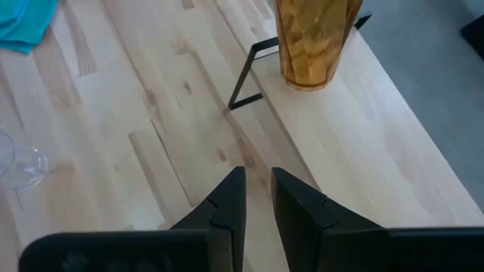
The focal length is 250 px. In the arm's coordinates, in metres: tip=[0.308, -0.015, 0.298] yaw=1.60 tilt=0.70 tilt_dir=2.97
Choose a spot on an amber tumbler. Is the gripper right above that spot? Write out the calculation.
Amber tumbler: at (314, 21)
Spot straight below the gripper: (214, 207)
Offset right in the image ≈ 0.067 m
Offset up in the image ≈ 0.152 m
Image right, in the arm's axes = (cos(yaw), sin(yaw)) = (cos(1.60), sin(1.60)) = (-0.029, 1.000)
Image up, in the arm's axes = (-sin(yaw), cos(yaw)) = (-1.000, -0.029)
Move = offset right × image right + offset up × image up = 0.067 × (-0.029, 1.000) + 0.152 × (-1.000, -0.029) = (-0.154, 0.063) m
New position = tip + move = (0.308, -0.015) + (-0.154, 0.063) = (0.154, 0.048) m
Distance to move = √((-0.154)² + 0.063²) = 0.166 m
Lined up (within 0.02 m)? 0.166 ≥ 0.02, so no
